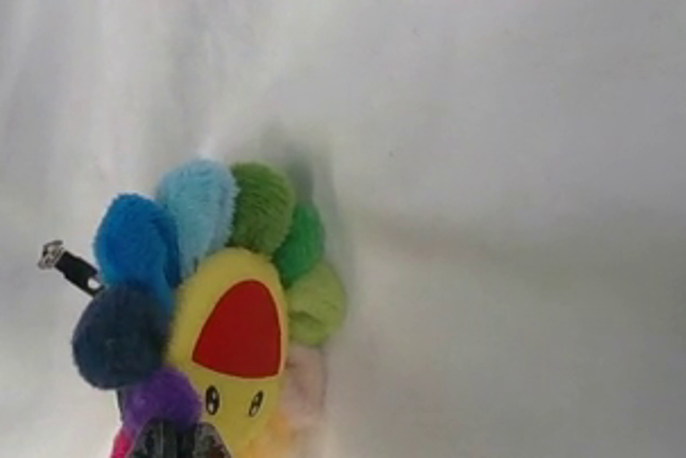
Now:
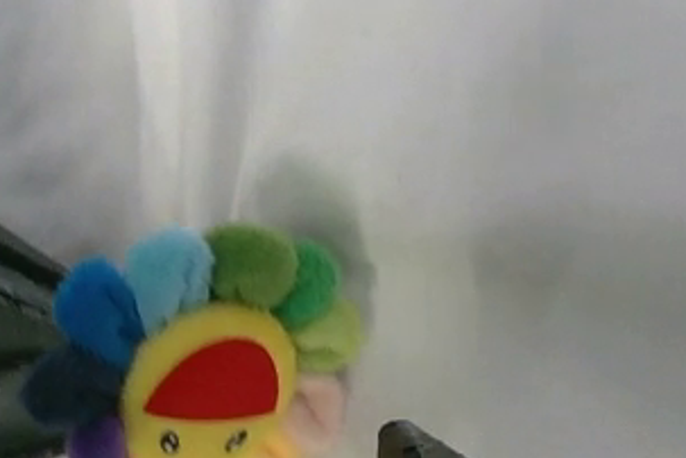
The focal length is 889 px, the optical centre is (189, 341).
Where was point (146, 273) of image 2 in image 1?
moved
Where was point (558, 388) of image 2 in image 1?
[540, 380]
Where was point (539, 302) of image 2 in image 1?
[527, 286]
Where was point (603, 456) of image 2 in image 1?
[582, 455]
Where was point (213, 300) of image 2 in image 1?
moved
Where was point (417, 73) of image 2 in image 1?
[416, 34]
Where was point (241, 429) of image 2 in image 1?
moved
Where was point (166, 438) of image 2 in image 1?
moved
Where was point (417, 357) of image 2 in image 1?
[400, 337]
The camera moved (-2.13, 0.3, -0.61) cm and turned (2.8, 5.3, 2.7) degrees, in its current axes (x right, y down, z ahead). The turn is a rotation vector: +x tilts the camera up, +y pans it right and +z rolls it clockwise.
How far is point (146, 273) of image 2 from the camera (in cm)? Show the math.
Same point in image 1: it moved, so can't triangulate
Depth ≈ 16.0 cm
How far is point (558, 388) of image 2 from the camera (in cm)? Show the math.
Same point in image 1: (540, 380)
Lens distortion: small
Without the rotation = (540, 380) rotated by (-2.8, -5.3, -2.7) degrees = (451, 408)
Disparity in x = 451 − 558 = -107 px
Pixels from centre = 451 − 189 = 262 px
Depth = (focal length × move right − pixels from centre × move ahead) / disparity = (889 × (-2.13) − 262 × (-0.61)) / (-107) = (-1893.57 − (-159.82)) / (-107) = -1733.75 / (-107) = 16.2 cm
